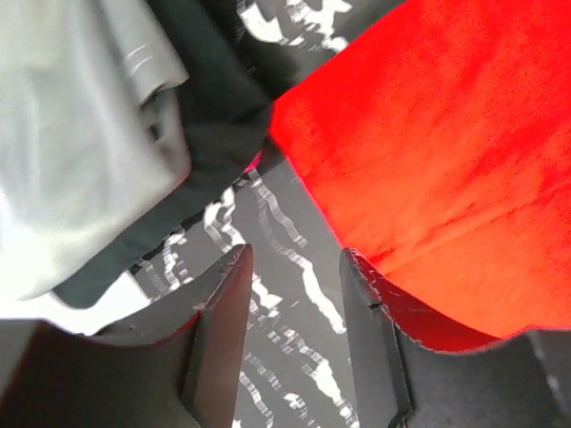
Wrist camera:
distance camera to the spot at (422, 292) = 231mm
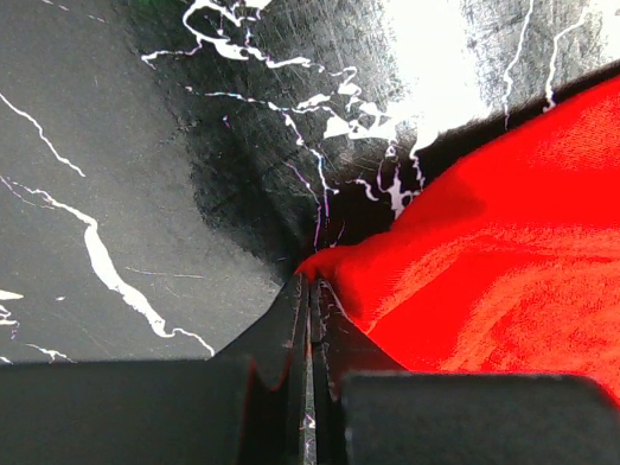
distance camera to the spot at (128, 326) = 154mm
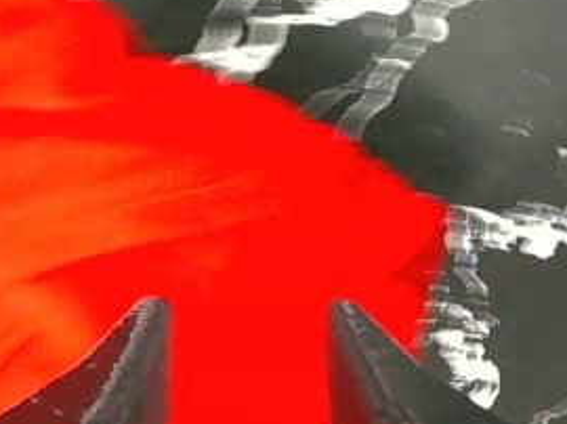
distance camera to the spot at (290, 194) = 263mm
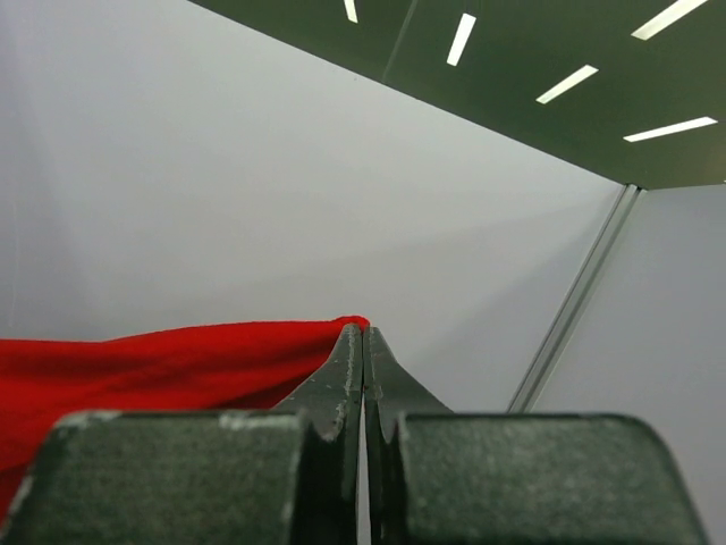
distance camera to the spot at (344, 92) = 750mm
